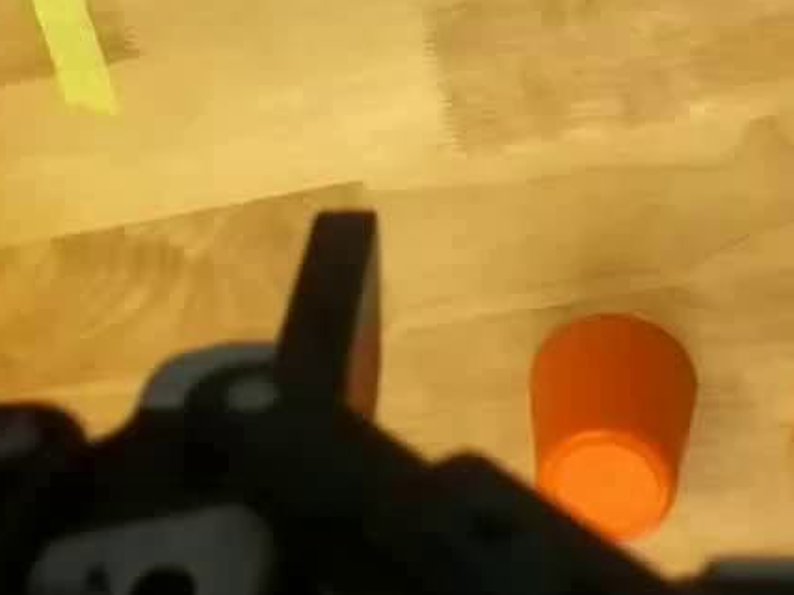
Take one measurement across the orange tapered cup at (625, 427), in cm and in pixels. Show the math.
Physical size ≈ 6.7 cm
Opposite edges: (533, 408), (686, 440)
Size in the image = √((686 - 533)² + (440 - 408)²) = 156 px
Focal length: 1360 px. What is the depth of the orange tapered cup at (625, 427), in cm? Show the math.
Distance from the camera = focal length · physical size / size in the image = 1360 · 6.7 / 156 = 58.4 cm
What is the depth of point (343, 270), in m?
0.14
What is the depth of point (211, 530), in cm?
11.1
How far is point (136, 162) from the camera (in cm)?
63.4
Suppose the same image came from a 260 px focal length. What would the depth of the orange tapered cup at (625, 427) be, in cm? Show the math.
Distance from the camera = focal length · physical size / size in the image = 260 · 6.7 / 156 = 11.2 cm
